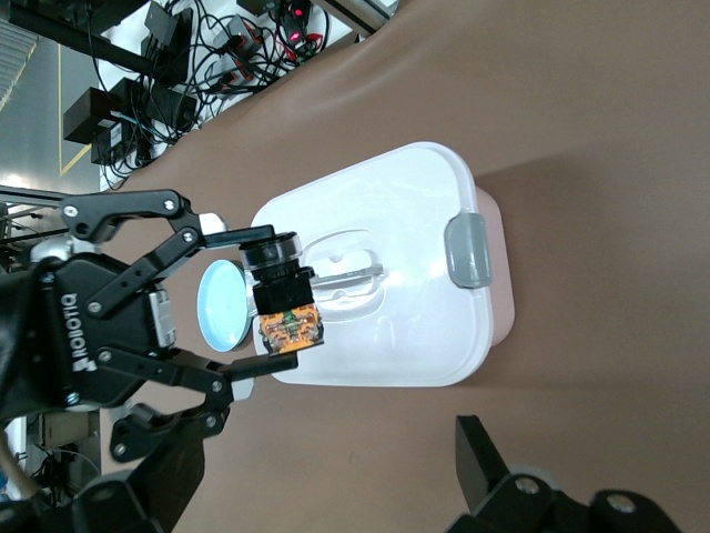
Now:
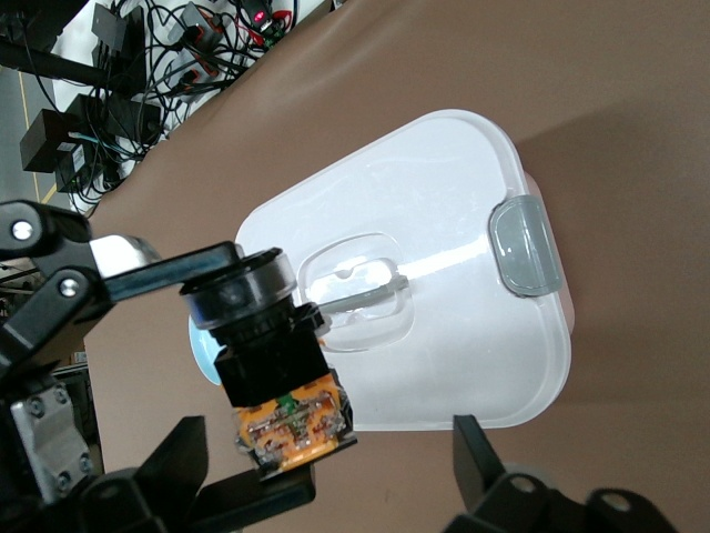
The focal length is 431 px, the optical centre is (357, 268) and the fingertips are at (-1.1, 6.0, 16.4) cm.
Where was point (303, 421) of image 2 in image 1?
[296, 327]
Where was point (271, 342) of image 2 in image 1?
[285, 281]
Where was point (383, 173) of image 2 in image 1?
[375, 184]
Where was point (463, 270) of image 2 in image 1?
[423, 264]
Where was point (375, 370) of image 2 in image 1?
[349, 336]
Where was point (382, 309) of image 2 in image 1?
[360, 288]
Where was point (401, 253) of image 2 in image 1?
[380, 247]
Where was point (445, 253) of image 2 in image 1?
[412, 250]
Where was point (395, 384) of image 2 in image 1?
[363, 348]
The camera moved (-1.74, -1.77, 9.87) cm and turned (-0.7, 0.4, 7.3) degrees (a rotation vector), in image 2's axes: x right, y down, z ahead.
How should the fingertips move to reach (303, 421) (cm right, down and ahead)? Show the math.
Same point in image 1: (296, 327)
Lens distortion: small
With the camera's turn undone = (296, 327) rotated by (0.7, -0.4, -7.3) degrees = (301, 329)
Parallax in y = 329 − 421 = -92 px
Pixels from centre = 329 − 268 = 61 px
Depth = (focal length × move down − pixels from centre × move ahead) / parallax = (431 × (-1.77) − 61 × 9.87) / (-92) = (-762.87 − 602.07) / (-92) = -1364.94 / (-92) = 14.8 cm
Right of the camera = (x − centre x) × depth / focal length = (303 − 357) × 14.8 / 431 = -1.9 cm
Down from the camera = (y − centre y) × depth / focal length = (421 − 268) × 14.8 / 431 = 5.3 cm
Offset = (right, down, depth) − fingertips = (-1.9, 5.3, 14.8) − (-1.1, 6.0, 16.4) = (-0.8, -0.7, -1.6) cm
Between the fingers? yes
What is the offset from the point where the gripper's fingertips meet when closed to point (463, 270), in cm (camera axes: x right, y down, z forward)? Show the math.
Same point in image 1: (423, 264)
Lens distortion: small
With the camera's turn undone = (423, 264) rotated by (0.7, -0.4, -7.3) degrees = (419, 251)
Parallax in x = 419 − 463 = -44 px
Pixels from centre = 419 − 357 = 62 px
Depth = (focal length × move right − pixels from centre × move ahead) / parallax = (431 × (-1.74) − 62 × 9.87) / (-44) = (-749.94 − 611.94) / (-44) = -1361.88 / (-44) = 31.0 cm
Right of the camera = (x − centre x) × depth / focal length = (463 − 357) × 31.0 / 431 = 7.6 cm
Down from the camera = (y − centre y) × depth / focal length = (270 − 268) × 31.0 / 431 = 0.1 cm
Offset = (right, down, depth) − fingertips = (7.6, 0.1, 31.0) − (-1.1, 6.0, 16.4) = (8.7, -5.9, 14.6) cm
Between the fingers? no
